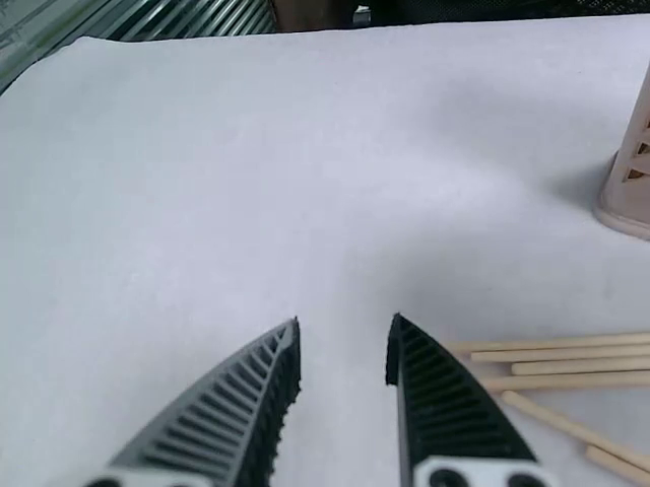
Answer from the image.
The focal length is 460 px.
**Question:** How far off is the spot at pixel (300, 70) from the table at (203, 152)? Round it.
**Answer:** 5 inches

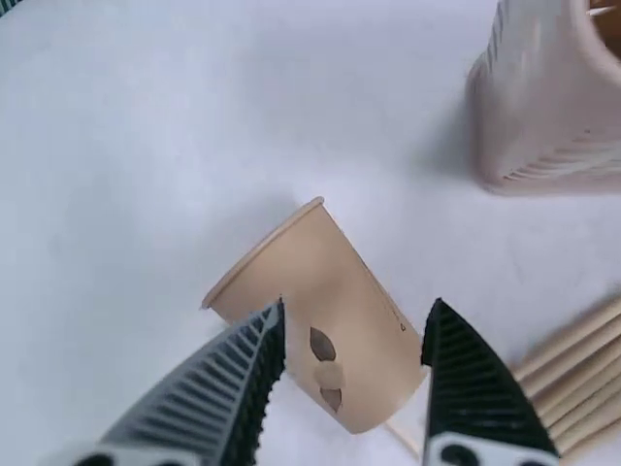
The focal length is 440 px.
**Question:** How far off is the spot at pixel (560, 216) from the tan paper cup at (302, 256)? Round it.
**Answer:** 5 inches

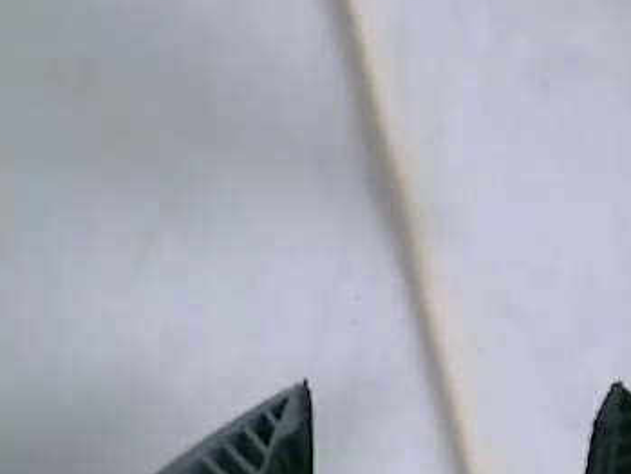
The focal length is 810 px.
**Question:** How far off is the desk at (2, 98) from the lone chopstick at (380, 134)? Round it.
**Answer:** 3 inches

